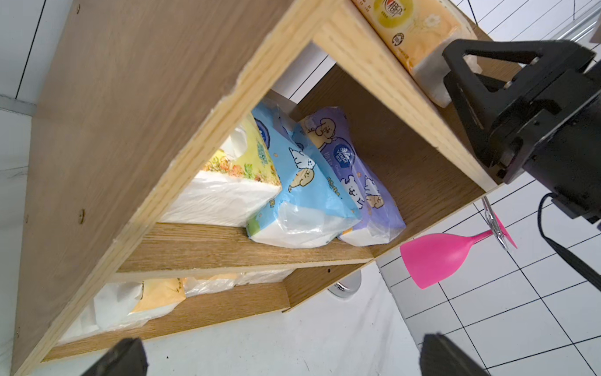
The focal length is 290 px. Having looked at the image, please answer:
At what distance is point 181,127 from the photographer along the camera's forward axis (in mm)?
96

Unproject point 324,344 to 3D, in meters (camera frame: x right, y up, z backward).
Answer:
(0.036, -0.235, -0.484)

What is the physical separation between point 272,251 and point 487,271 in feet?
2.182

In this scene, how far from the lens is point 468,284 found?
2.420ft

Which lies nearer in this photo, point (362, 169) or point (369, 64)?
point (369, 64)

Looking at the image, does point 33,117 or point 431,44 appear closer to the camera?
point 431,44

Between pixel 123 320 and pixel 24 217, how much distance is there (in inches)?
5.89

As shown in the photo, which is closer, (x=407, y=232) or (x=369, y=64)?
(x=369, y=64)

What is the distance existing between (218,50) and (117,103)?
3.43 inches

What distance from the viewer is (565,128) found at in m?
0.179

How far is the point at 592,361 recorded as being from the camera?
1.970 feet

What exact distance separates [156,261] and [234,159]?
7.1cm

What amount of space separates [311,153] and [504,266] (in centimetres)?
63.8

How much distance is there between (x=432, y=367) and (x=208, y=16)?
0.406 ft

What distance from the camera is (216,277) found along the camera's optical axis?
0.317 metres

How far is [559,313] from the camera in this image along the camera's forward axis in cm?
63.7

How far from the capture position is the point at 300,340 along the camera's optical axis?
44.8 centimetres

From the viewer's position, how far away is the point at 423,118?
141 mm

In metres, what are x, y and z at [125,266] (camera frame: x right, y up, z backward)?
(-0.092, -0.039, -0.147)

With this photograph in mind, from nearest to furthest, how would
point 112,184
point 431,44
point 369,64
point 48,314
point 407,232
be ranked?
point 369,64 < point 112,184 < point 48,314 < point 431,44 < point 407,232

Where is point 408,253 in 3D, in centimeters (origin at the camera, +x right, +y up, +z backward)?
(19.8, -11.3, -57.2)

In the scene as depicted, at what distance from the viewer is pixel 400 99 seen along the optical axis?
121 mm

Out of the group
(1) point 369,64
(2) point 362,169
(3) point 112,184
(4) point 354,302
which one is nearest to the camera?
(1) point 369,64
